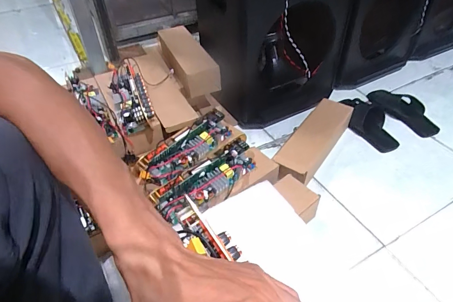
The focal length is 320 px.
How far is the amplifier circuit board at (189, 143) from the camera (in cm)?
75.9
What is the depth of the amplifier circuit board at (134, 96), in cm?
81.6
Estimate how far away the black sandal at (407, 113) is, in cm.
99.5
